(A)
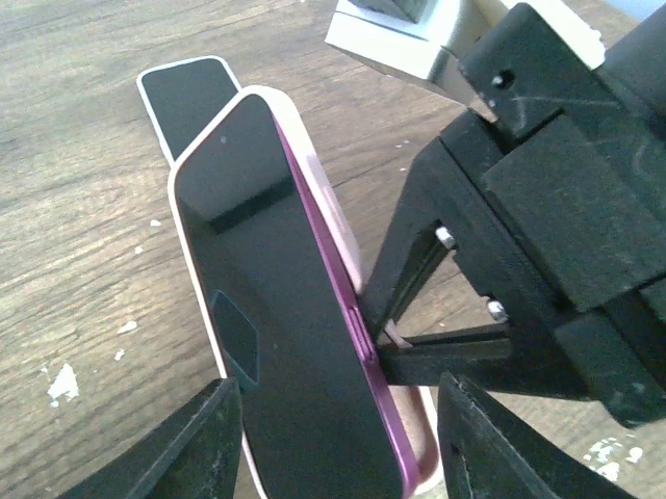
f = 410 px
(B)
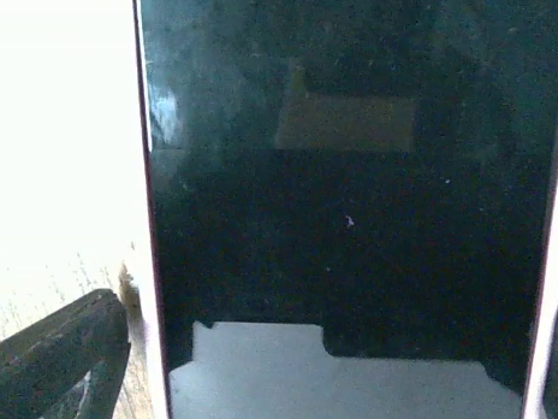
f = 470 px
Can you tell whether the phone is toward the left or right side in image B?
right
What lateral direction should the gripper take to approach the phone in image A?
left
